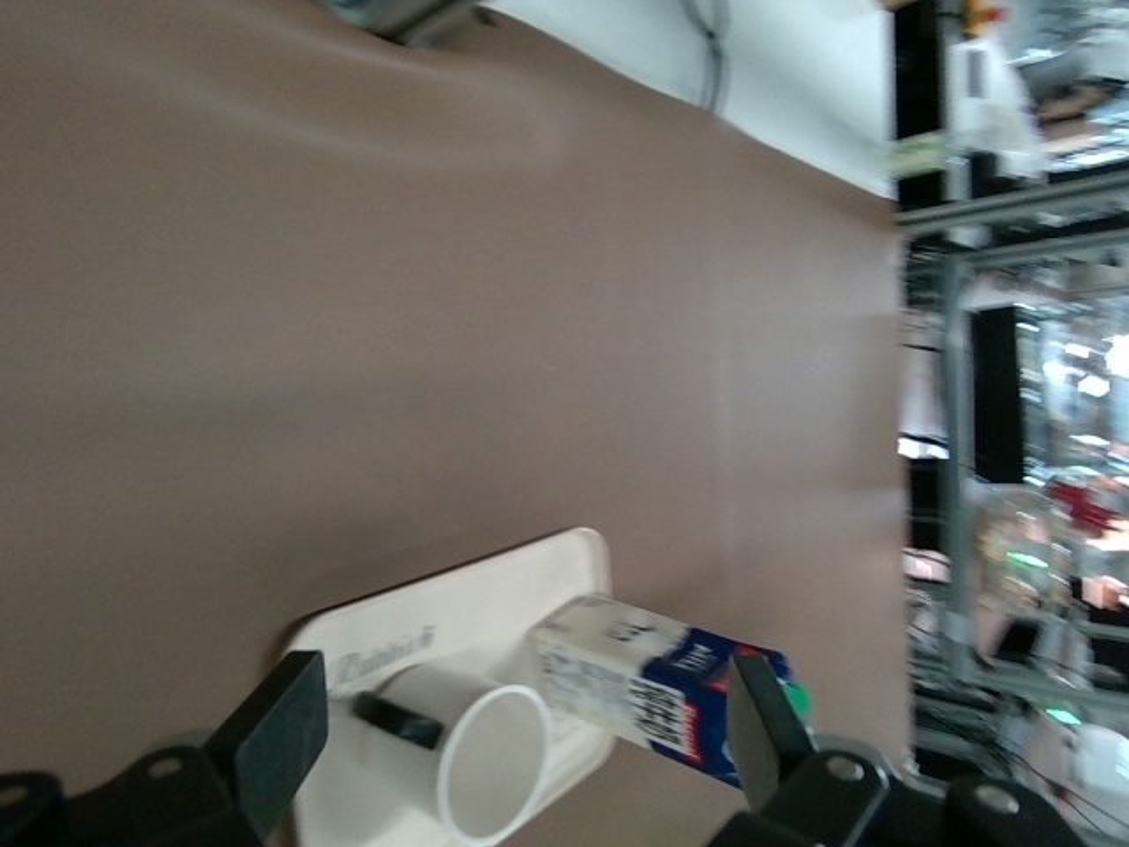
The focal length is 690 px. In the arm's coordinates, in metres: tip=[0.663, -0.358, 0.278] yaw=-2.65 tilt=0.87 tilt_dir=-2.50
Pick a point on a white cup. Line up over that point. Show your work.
White cup: at (480, 777)
Where the gripper would land: (131, 570)
Gap right in the image ≈ 0.185 m
Gap up in the image ≈ -0.156 m
Image right, in the arm's axes = (cos(yaw), sin(yaw)) = (cos(-2.65), sin(-2.65)) = (-0.882, -0.472)
Image up, in the arm's axes = (-sin(yaw), cos(yaw)) = (0.472, -0.882)
Move = gap right × image right + gap up × image up = 0.185 × (-0.882, -0.472) + (-0.156) × (0.472, -0.882) = (-0.237, 0.050) m
New position = tip + move = (0.663, -0.358) + (-0.237, 0.050) = (0.426, -0.308) m
Length of the move = √((-0.237)² + 0.050²) = 0.242 m
Lined up already (within 0.02 m)? 0.242 ≥ 0.02, so no
